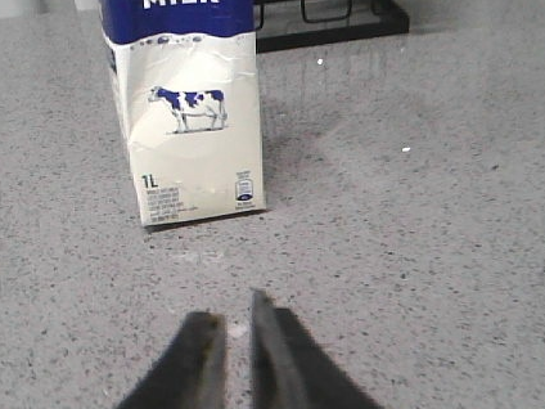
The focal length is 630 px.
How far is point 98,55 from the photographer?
58.6cm

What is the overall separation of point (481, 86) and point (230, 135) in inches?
9.34

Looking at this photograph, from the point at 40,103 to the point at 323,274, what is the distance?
1.009ft

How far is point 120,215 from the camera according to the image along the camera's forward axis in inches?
14.89

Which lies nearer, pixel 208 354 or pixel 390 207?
pixel 208 354

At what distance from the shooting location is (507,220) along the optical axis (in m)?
0.353

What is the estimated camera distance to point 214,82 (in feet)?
1.033

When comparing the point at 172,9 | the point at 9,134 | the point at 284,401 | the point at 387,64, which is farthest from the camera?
the point at 387,64

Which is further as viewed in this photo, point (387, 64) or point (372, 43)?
point (372, 43)

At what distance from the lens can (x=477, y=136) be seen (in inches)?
16.76

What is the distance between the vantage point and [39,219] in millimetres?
379

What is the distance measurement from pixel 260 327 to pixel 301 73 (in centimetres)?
43.5

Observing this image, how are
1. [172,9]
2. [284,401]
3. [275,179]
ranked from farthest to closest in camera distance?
[275,179], [172,9], [284,401]

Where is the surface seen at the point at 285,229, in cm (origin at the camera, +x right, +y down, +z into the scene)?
(0.8, 1.4, 35.8)

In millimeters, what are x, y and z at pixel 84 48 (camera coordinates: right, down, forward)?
(-182, -151, 603)

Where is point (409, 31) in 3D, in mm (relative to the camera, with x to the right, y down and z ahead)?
(123, -156, 580)

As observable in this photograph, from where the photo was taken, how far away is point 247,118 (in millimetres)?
331

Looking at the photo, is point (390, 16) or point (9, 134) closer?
point (9, 134)

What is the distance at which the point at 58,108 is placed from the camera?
50.1 centimetres

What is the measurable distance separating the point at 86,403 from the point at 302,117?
26.6 cm

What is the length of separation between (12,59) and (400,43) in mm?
360

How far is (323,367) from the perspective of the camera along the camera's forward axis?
94 millimetres

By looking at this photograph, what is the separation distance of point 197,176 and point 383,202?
0.365ft
